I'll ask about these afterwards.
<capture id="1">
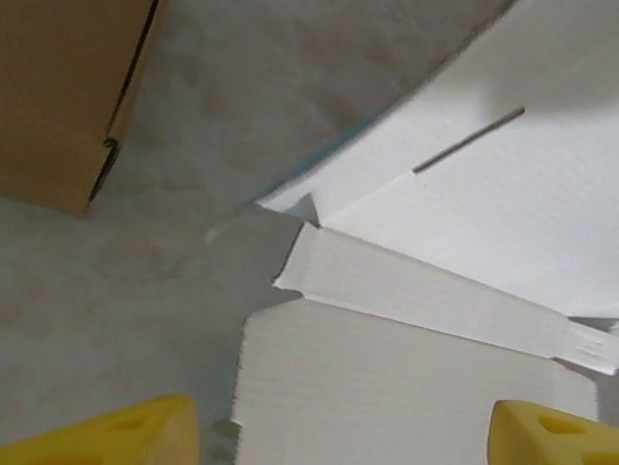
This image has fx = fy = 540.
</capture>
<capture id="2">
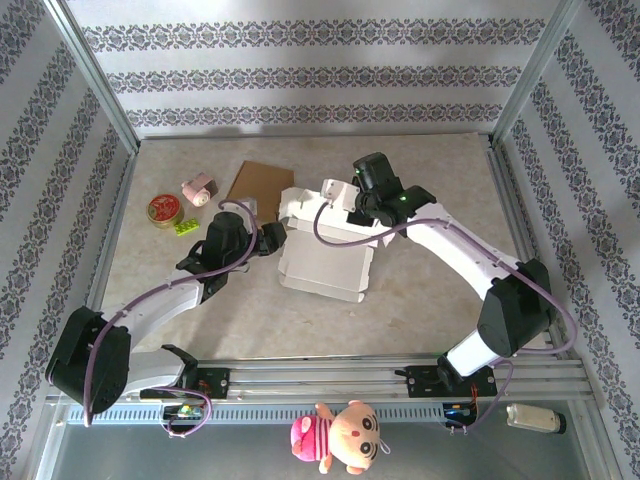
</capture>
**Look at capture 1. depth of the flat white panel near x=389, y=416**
20.7 cm

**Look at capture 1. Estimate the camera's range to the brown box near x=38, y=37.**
19.5 cm

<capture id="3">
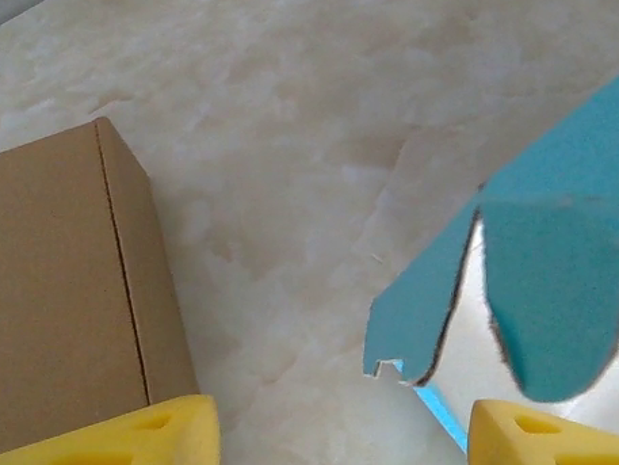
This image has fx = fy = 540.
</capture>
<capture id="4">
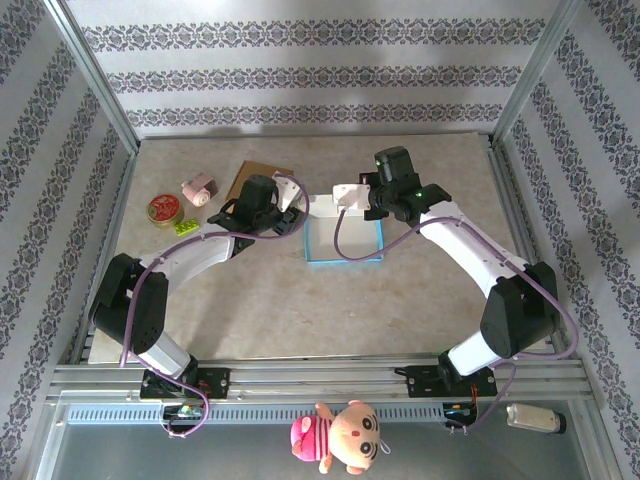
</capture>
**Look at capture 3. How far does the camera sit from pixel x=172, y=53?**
33.4 cm

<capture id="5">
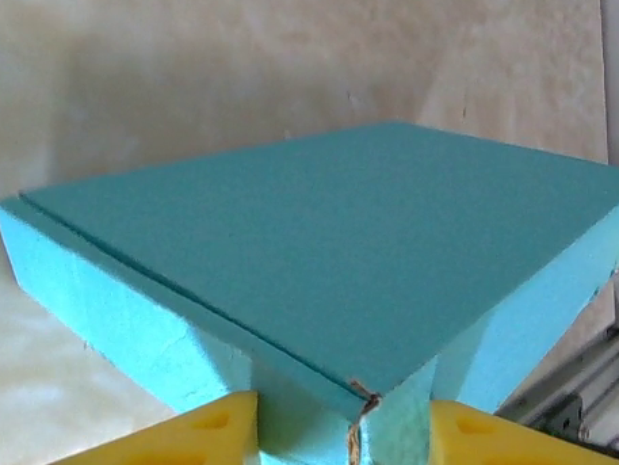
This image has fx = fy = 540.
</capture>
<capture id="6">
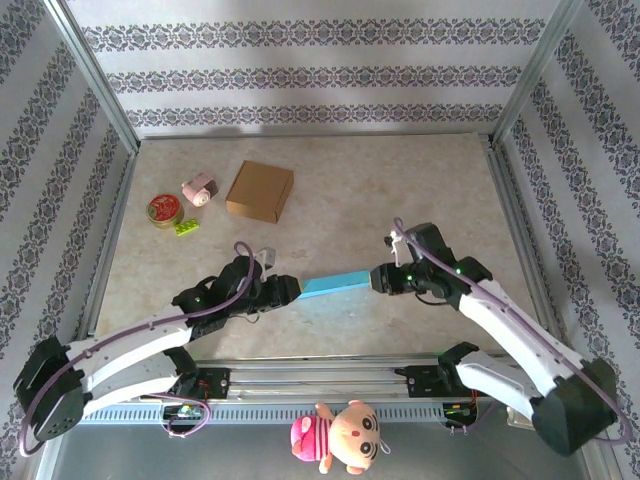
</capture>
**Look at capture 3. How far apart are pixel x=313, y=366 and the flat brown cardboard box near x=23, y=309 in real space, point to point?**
11.9 cm

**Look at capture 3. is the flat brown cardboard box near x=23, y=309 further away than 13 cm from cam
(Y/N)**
Y

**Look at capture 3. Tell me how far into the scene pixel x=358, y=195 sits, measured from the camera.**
27.1 cm

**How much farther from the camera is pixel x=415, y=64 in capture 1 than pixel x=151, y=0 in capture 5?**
21.0 cm

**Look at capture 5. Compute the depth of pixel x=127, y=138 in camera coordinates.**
19.2 cm

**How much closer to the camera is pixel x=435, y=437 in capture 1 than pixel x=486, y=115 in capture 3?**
6.0 cm

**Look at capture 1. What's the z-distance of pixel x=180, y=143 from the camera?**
27.0 cm

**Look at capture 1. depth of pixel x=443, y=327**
23.7 cm

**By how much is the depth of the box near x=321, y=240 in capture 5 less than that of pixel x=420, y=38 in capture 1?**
29.5 cm

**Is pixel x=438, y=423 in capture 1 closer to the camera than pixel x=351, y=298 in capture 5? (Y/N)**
N

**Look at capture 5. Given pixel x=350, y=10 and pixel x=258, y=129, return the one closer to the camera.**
pixel x=258, y=129

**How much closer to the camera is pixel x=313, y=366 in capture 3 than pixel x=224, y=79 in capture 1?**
6.5 cm

